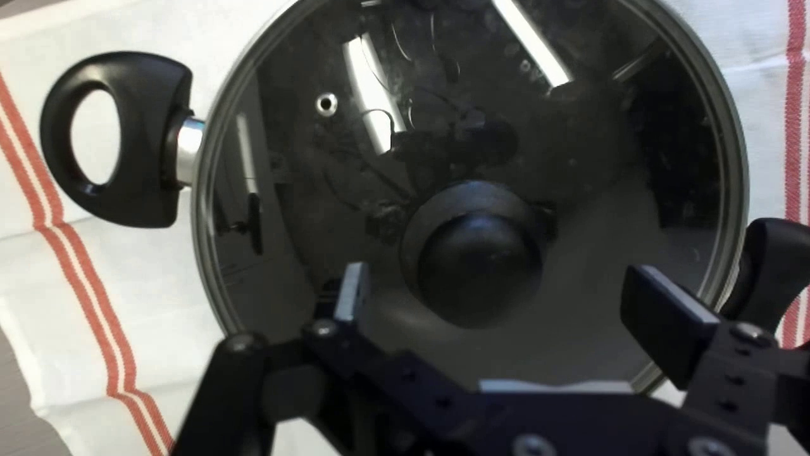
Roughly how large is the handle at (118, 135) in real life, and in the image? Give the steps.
Actual size: about 7.8 cm
Opposite edges: (100, 217), (138, 52)
Size in the image = sqrt((138 - 100)^2 + (217 - 52)^2) = 169 px
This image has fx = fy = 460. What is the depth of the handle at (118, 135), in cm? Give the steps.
Distance = focal length * actual size / size in the image = 460 * 7.8 / 169 = 21.2 cm
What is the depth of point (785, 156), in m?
0.308
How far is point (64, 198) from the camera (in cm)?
32.7
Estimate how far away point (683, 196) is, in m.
0.193
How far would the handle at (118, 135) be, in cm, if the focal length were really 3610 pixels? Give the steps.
Distance = focal length * actual size / size in the image = 3610 * 7.8 / 169 = 166.6 cm
